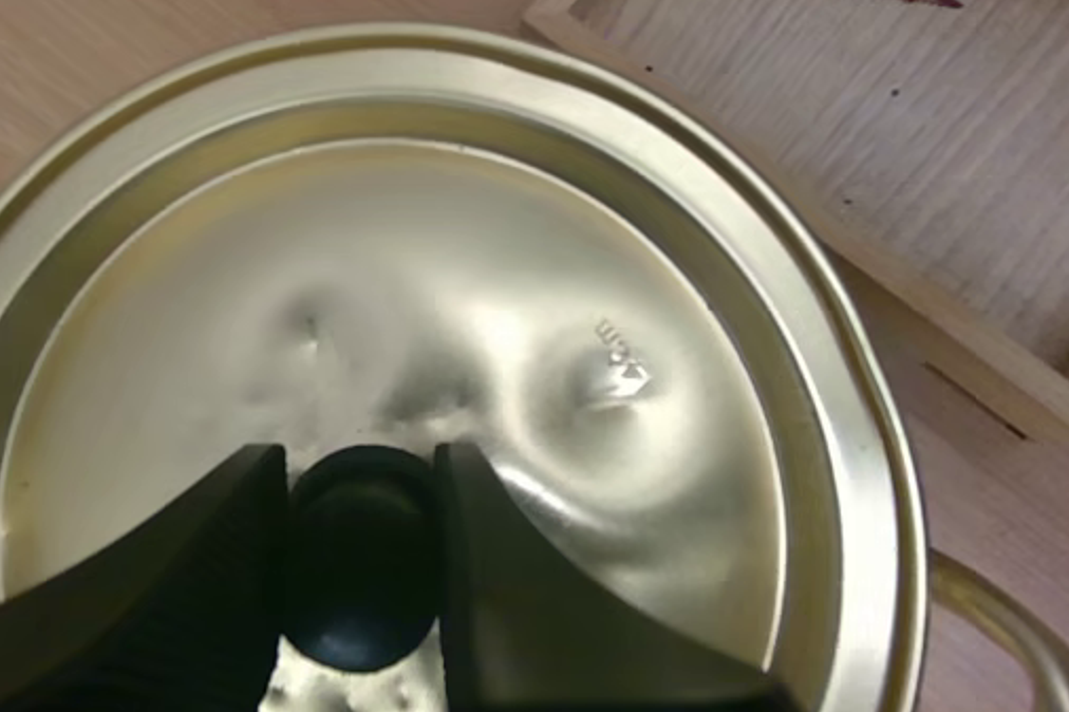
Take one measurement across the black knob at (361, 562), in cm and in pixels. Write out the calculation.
Real size: about 3.2 cm
Edges: (361, 446), (361, 672)
Size in the image = 672 - 446 = 226 px
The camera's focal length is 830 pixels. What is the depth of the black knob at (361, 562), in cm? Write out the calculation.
Depth = focal length * real size / size in the image = 830 * 3.2 / 226 = 11.8 cm
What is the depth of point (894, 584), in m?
0.12
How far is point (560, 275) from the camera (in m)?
0.14
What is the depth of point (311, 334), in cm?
14.2
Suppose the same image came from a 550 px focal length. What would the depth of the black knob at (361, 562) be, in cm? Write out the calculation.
Depth = focal length * real size / size in the image = 550 * 3.2 / 226 = 7.8 cm
